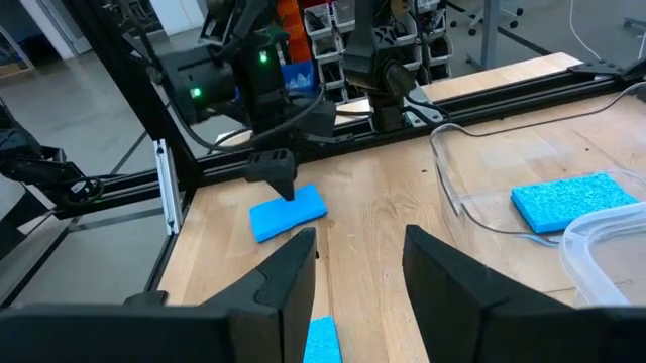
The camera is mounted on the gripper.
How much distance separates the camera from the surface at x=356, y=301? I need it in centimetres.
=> About 34.3 centimetres from the camera.
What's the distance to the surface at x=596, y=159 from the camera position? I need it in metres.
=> Estimated at 0.418 metres.
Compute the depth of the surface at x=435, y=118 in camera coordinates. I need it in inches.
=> About 21.2 inches.
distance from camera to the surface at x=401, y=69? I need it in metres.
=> About 0.475 metres.
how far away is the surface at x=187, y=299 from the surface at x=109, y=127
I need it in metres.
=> Best guess: 3.441 metres.
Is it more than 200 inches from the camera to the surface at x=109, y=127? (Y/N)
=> N
